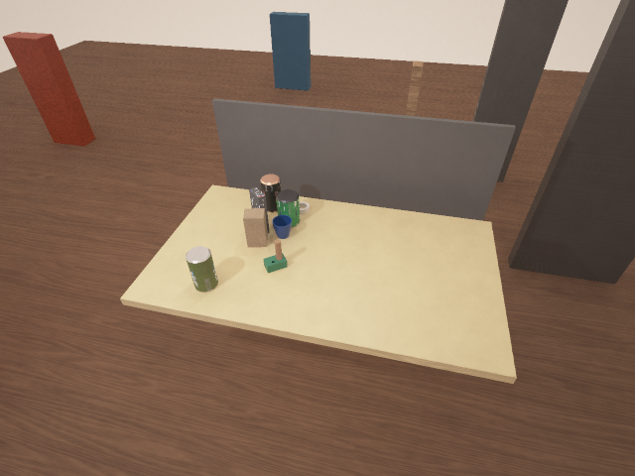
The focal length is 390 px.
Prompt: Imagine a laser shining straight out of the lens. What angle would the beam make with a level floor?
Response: About 41 deg

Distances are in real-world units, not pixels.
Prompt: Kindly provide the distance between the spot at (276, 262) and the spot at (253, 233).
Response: About 126mm

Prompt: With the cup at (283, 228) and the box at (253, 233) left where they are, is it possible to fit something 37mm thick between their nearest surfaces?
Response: No

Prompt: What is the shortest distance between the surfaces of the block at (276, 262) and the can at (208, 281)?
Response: About 141mm

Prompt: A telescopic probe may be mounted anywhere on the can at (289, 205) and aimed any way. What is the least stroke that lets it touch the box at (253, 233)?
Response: About 65mm

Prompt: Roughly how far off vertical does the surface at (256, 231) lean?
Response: About 0 deg

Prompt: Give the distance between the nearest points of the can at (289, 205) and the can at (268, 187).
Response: About 33mm

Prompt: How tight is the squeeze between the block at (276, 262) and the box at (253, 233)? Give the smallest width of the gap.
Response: About 74mm

